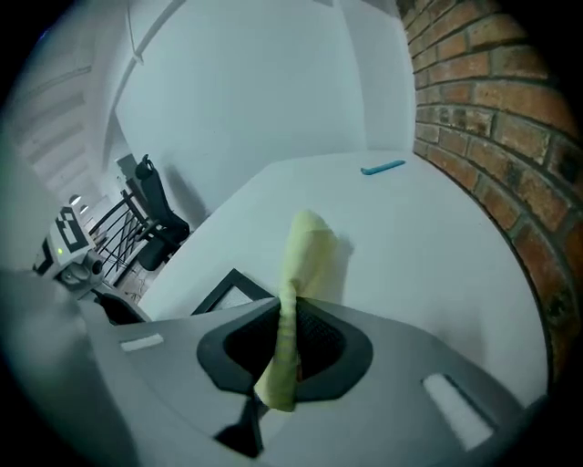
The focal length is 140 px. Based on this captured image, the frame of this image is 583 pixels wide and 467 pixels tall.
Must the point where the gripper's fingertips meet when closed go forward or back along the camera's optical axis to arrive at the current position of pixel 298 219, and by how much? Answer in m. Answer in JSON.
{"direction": "forward", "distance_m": 0.032}

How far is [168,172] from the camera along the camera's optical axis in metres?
1.069

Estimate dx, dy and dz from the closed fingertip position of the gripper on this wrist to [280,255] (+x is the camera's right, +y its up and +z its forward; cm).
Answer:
(-0.5, 2.2, 6.6)

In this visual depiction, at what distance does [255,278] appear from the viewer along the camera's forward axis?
155mm

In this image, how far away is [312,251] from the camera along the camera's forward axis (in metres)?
0.122

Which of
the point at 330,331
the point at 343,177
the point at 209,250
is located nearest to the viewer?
the point at 330,331

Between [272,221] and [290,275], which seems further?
[272,221]

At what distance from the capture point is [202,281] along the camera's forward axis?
17.0 cm

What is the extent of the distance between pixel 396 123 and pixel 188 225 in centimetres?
162.9

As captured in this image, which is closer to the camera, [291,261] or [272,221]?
[291,261]

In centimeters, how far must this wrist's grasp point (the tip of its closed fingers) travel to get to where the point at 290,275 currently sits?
1.9

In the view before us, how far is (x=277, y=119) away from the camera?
55.2cm

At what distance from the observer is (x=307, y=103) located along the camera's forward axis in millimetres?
445

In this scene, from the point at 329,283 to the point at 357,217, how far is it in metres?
0.111

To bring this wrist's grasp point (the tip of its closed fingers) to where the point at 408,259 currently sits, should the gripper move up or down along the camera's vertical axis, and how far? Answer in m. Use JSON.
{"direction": "up", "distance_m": 0.022}

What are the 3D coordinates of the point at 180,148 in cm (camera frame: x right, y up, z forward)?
(-89.3, 68.3, 85.1)

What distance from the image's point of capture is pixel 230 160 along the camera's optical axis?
818 mm

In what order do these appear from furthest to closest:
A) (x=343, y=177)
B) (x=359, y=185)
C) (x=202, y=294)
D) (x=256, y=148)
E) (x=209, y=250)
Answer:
1. (x=256, y=148)
2. (x=343, y=177)
3. (x=359, y=185)
4. (x=209, y=250)
5. (x=202, y=294)

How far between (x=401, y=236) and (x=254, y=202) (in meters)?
0.283

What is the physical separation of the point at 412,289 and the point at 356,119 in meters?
0.589

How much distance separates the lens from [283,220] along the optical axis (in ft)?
0.744

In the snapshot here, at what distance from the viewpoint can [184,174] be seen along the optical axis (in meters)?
1.031

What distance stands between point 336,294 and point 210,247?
0.213 metres

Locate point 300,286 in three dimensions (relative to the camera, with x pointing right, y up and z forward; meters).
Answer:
(0.009, -0.046, 0.109)

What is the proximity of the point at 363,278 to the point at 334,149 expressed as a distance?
0.579 meters

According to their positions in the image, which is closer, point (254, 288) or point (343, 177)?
point (254, 288)

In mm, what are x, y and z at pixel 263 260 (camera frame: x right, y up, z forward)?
(-33, -38, 173)
